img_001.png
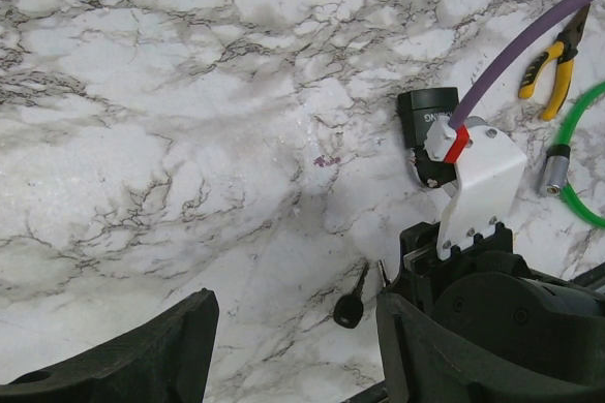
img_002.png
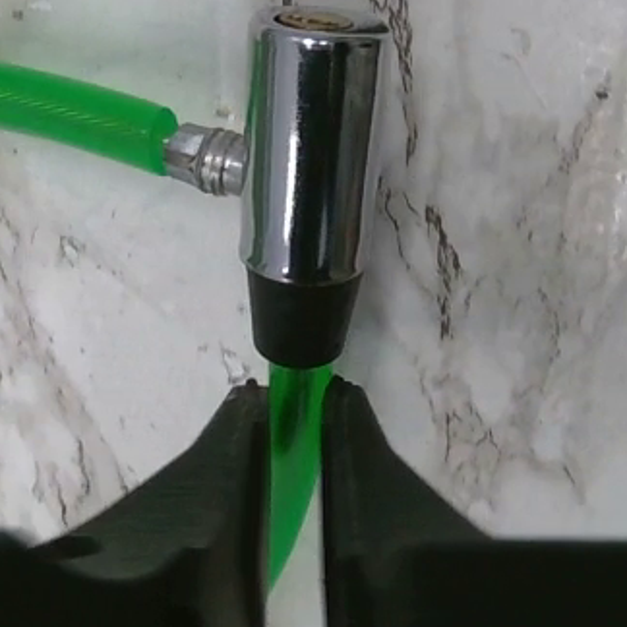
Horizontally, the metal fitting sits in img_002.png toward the left.
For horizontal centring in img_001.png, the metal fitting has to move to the left.
